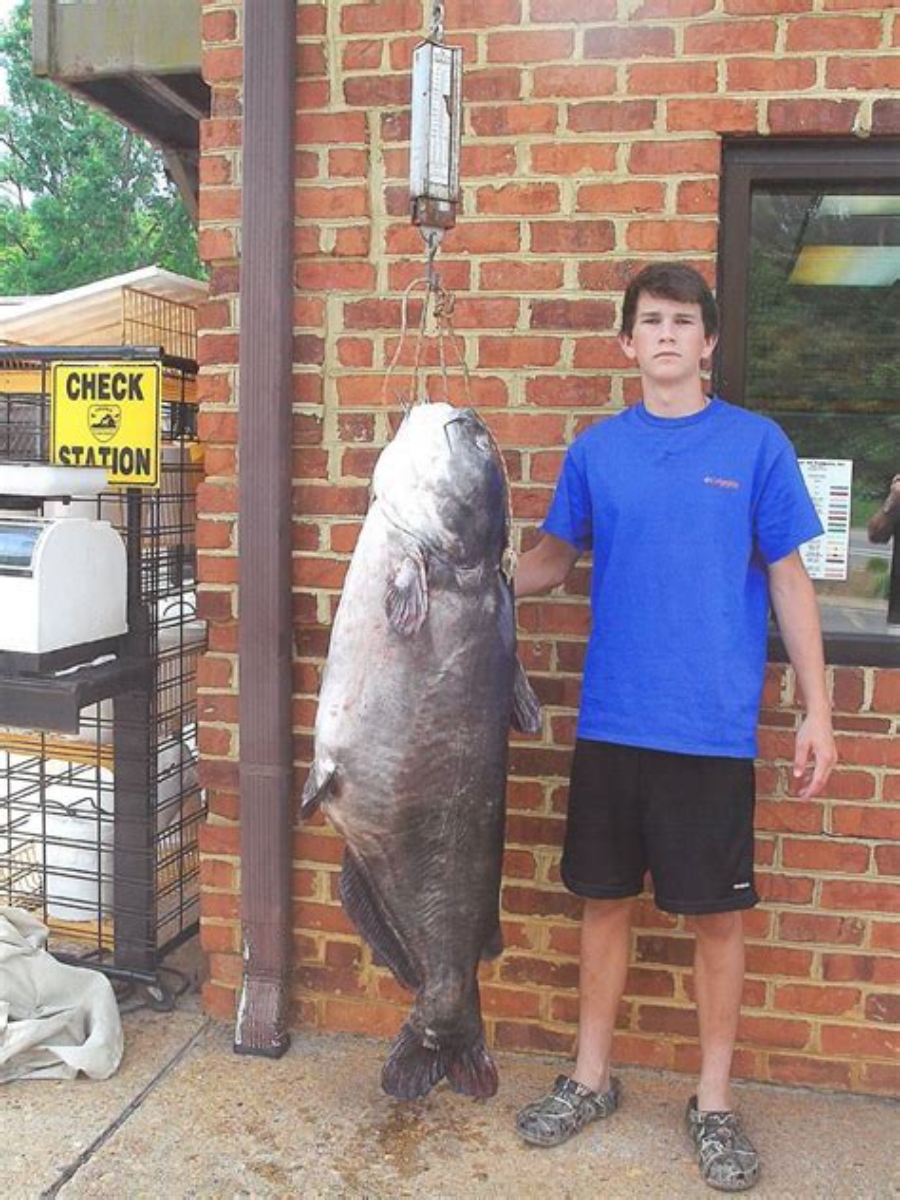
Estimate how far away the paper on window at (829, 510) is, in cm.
320.9
